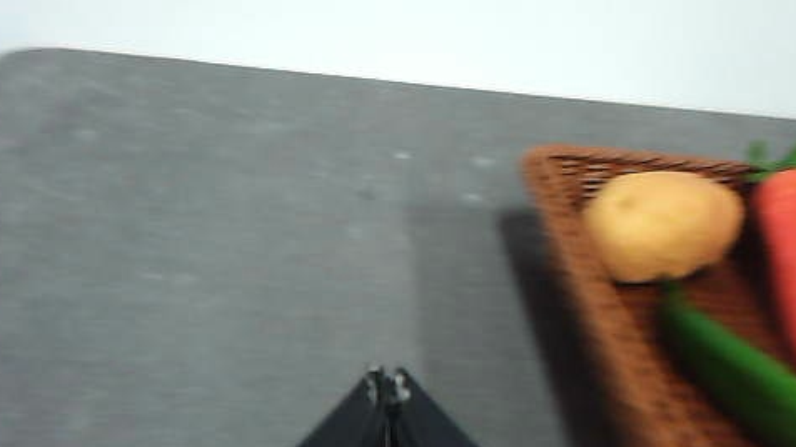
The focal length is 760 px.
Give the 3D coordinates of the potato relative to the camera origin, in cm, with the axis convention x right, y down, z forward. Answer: (14.6, -0.9, 39.9)
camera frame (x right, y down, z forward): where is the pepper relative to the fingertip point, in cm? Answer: (15.8, 3.7, 17.9)
